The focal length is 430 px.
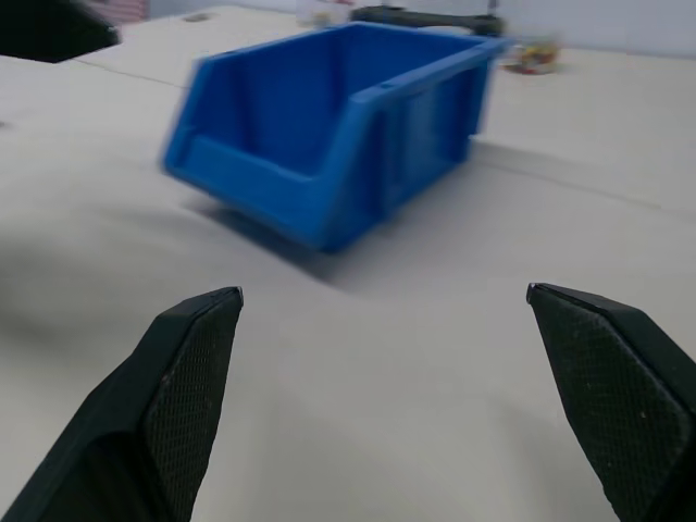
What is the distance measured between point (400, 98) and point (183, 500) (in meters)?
0.190

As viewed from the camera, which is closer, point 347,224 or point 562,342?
point 562,342

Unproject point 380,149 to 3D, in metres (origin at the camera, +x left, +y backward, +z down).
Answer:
(-0.019, -0.211, -0.055)

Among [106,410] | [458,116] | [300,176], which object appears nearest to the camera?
[106,410]

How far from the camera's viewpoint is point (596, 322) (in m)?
0.076

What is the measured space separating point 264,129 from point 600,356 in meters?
0.245

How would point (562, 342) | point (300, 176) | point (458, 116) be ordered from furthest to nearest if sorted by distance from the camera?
1. point (458, 116)
2. point (300, 176)
3. point (562, 342)

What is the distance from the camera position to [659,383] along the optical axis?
0.061 m

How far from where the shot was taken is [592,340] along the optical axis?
0.252ft

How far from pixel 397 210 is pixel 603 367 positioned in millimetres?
190

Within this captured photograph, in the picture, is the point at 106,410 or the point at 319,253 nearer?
the point at 106,410

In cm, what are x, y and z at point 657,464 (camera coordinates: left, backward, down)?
(-4.5, -6.1, 2.9)

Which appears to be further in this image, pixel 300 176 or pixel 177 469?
pixel 300 176

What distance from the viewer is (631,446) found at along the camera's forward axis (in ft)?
0.217

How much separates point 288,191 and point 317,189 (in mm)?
16

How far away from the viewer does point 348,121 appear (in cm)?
18.8

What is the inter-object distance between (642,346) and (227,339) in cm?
7.7

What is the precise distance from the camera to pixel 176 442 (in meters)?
0.065

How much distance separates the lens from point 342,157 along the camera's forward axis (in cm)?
18.7

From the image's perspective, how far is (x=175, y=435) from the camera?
0.064m

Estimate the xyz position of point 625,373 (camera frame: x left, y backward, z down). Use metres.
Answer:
(-0.045, -0.068, 0.018)

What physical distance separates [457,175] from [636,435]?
24.6 centimetres

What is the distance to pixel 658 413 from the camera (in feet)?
0.199
